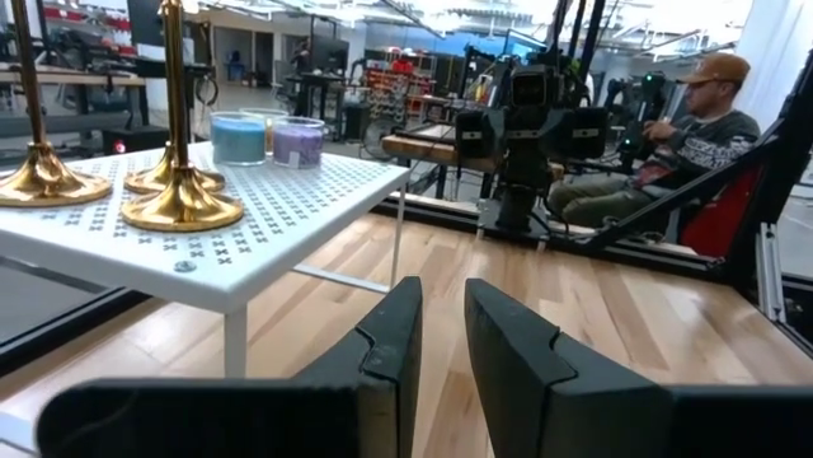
Query: Between the purple candle located at 297,131 and the candle stick holder located at 43,185, which lies closer to the gripper fingers?
Result: the candle stick holder
